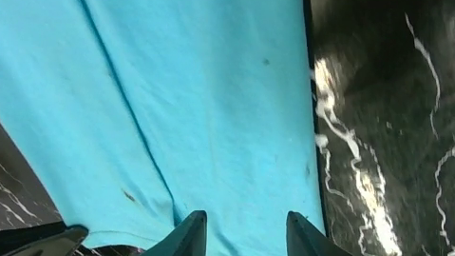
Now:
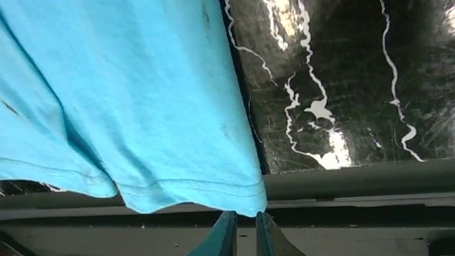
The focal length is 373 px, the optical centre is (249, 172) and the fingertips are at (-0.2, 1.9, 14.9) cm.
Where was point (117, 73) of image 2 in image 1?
[228, 189]
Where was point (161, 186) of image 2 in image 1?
out of view
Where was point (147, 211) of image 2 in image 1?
out of view
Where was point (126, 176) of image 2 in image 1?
[217, 253]
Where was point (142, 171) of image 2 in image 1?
[230, 251]
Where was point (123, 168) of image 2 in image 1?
[215, 247]
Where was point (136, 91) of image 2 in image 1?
[240, 201]
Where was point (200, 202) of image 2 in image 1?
out of view
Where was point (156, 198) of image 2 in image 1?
out of view
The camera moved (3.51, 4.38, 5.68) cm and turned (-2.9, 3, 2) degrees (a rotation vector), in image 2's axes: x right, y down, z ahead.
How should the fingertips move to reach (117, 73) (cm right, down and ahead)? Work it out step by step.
In image 1: (228, 189)
Lens distortion: small
Corrected for the turn = (228, 189) rotated by (2.9, -3, -2) degrees = (209, 171)
Parallax in y = 171 - 73 = 98 px
Pixels from centre = 171 - 172 = -1 px
Depth = (focal length * move down - pixels from centre * move ahead) / parallax = (373 * 4.38 - (-1) * 5.68) / 98 = (1633.74 - (-5.68)) / 98 = 1639.42 / 98 = 16.7 cm
Right of the camera = (x - centre x) * depth / focal length = (117 - 249) * 16.7 / 373 = -5.9 cm
Down from the camera = (y - centre y) * depth / focal length = (73 - 172) * 16.7 / 373 = -4.4 cm
From the fingertips = (right, down, depth) - fingertips = (-5.9, -4.4, 16.7) - (-0.2, 1.9, 14.9) = (-5.7, -6.3, 1.8) cm
If I closed now, would that point be between the fingertips? no
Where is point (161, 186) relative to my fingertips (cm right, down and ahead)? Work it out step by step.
In image 1: out of view, so can't triangulate
Depth ~ 21.3 cm
Right of the camera = (x - centre x) * depth / focal length = (161 - 249) * 21.3 / 373 = -5.0 cm
Down from the camera = (y - centre y) * depth / focal length = (186 - 172) * 21.3 / 373 = 0.8 cm
From the fingertips = (right, down, depth) - fingertips = (-5.0, 0.8, 21.3) - (-0.2, 1.9, 14.9) = (-4.8, -1.1, 6.4) cm
If I closed now, would that point be between the fingertips? no
